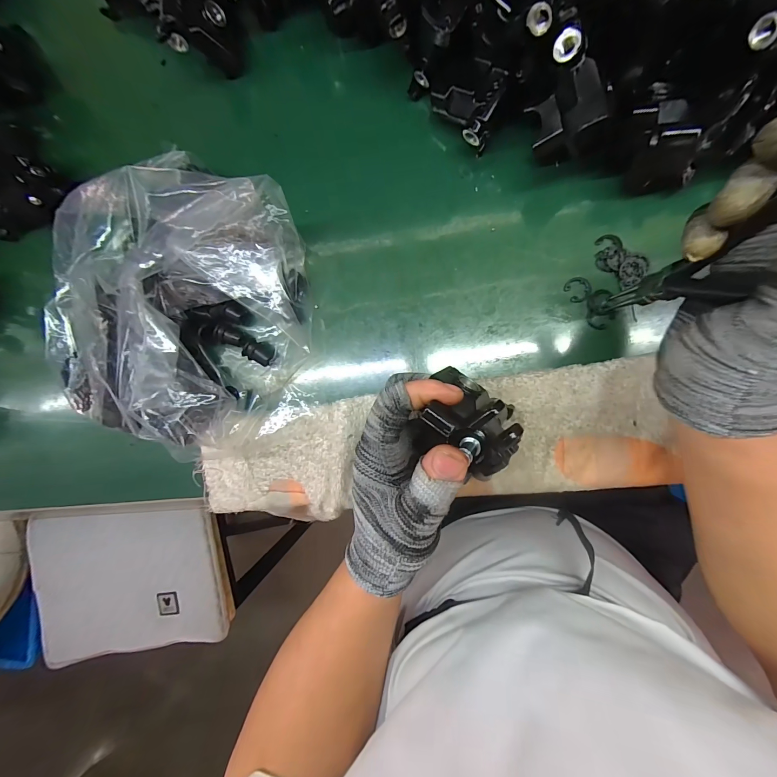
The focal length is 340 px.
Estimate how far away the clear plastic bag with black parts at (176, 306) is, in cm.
25.8
